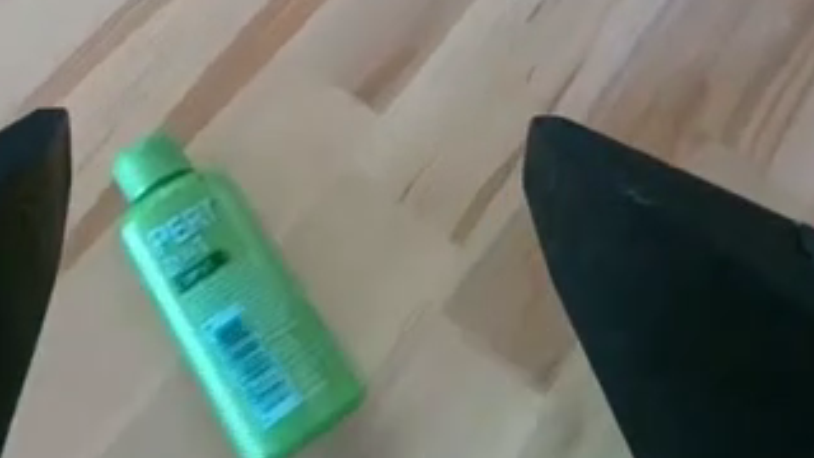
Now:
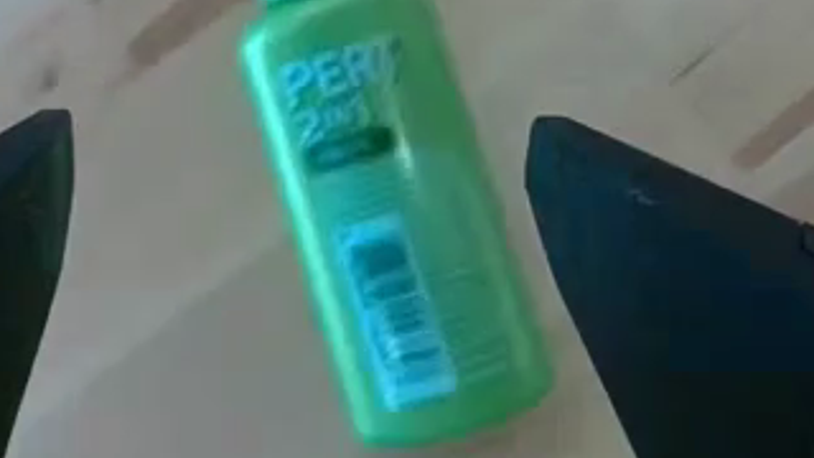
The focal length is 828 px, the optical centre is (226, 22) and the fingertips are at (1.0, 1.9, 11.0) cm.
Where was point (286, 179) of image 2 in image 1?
[163, 302]
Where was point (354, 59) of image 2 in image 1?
[191, 216]
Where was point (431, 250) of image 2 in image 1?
[264, 320]
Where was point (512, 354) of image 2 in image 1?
[329, 374]
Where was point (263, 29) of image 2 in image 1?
[133, 217]
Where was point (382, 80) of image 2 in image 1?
[211, 223]
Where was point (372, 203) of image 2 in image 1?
[221, 299]
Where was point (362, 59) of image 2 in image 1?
[195, 215]
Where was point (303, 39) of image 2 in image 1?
[158, 213]
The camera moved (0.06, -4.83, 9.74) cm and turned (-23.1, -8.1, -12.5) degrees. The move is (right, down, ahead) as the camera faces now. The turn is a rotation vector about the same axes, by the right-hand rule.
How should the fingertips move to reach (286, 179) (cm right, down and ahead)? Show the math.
Match in image 1: (163, 302)
Lens distortion: small
Corrected for the turn = (163, 302) rotated by (23.1, 8.1, 12.5) degrees = (261, -47)
Parallax in y = -47 - 179 = -226 px
Pixels from centre = -47 - 22 = -69 px
Depth = (focal length * move down - pixels from centre * move ahead) / parallax = (828 * (-4.83) - (-69) * 9.74) / (-226) = (-3999.24 - (-672.06)) / (-226) = -3327.18 / (-226) = 14.7 cm
Right of the camera = (x - centre x) * depth / focal length = (286 - 226) * 14.7 / 828 = 1.1 cm
Down from the camera = (y - centre y) * depth / focal length = (179 - 22) * 14.7 / 828 = 2.8 cm
Offset = (right, down, depth) - fingertips = (1.1, 2.8, 14.7) - (1.0, 1.9, 11.0) = (0.1, 0.9, 3.7) cm
Would the fingertips close on that exact spot? no
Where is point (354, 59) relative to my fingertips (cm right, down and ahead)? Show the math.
Match in image 1: (191, 216)
Lens distortion: small
Corrected for the turn = (191, 216) rotated by (23.1, 8.1, 12.5) degrees = (305, -120)
Parallax in y = -120 - 59 = -179 px
Pixels from centre = -120 - 22 = -142 px
Depth = (focal length * move down - pixels from centre * move ahead) / parallax = (828 * (-4.83) - (-142) * 9.74) / (-179) = (-3999.24 - (-1383.08)) / (-179) = -2616.16 / (-179) = 14.6 cm
Right of the camera = (x - centre x) * depth / focal length = (354 - 226) * 14.6 / 828 = 2.3 cm
Down from the camera = (y - centre y) * depth / focal length = (59 - 22) * 14.6 / 828 = 0.7 cm
Offset = (right, down, depth) - fingertips = (2.3, 0.7, 14.6) - (1.0, 1.9, 11.0) = (1.3, -1.2, 3.6) cm
Would the fingertips close on that exact spot? no
